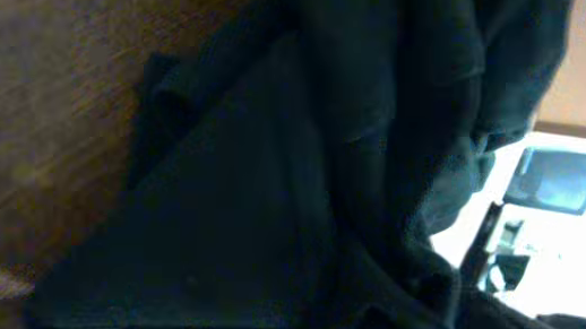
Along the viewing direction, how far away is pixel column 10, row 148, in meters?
Pixel column 10, row 148 appears at a camera distance of 0.072 m.
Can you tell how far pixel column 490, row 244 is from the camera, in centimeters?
From the lens, pixel column 490, row 244 is about 53.3 cm away.
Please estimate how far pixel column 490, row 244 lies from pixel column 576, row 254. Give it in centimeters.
The distance separating pixel column 490, row 244 and pixel column 576, row 254 is roughly 251.0 cm.
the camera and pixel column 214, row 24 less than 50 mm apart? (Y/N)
N
